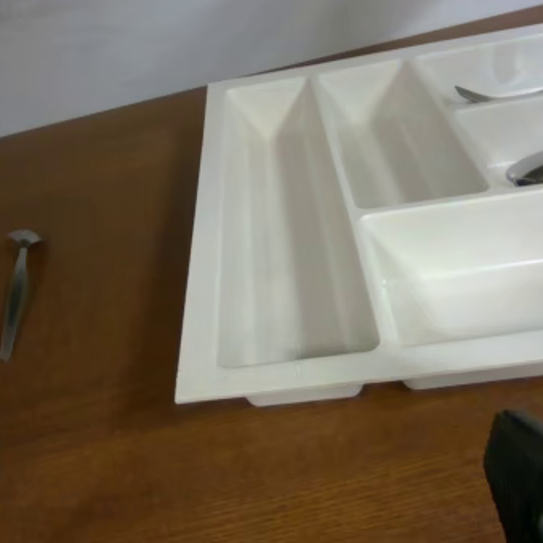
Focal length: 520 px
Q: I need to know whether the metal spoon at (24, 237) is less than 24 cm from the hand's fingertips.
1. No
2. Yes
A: 1
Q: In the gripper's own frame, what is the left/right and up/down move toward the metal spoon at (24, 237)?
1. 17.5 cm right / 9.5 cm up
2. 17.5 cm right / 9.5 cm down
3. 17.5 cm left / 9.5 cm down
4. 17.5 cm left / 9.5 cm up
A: 3
